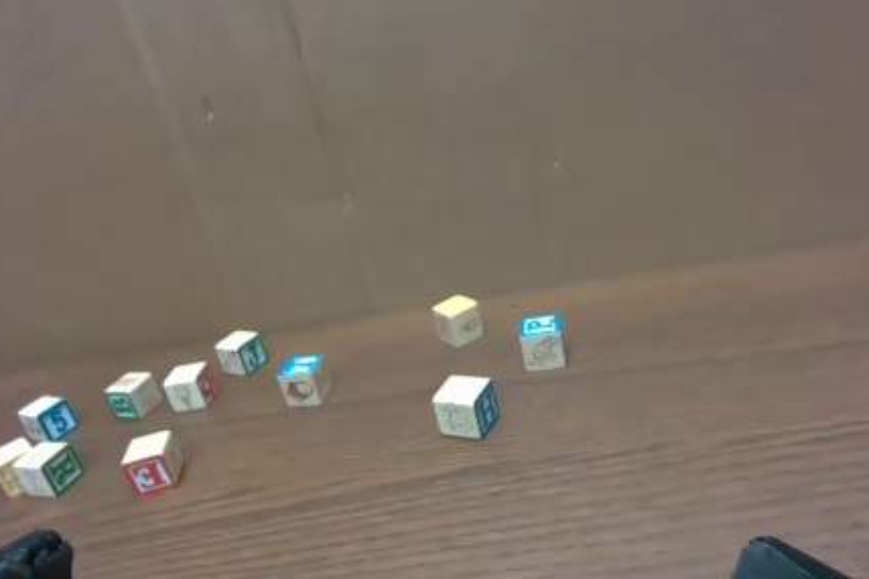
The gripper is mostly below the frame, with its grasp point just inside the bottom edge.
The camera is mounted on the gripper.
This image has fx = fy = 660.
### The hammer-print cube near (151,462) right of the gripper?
no

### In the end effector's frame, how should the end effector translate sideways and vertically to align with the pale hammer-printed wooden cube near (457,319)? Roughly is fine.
29 mm to the right and 149 mm down

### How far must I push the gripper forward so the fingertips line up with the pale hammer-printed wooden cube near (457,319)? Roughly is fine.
423 mm

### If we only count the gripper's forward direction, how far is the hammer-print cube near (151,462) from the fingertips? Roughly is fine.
301 mm

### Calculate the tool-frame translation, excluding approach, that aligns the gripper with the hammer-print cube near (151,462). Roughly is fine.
187 mm to the left and 202 mm down

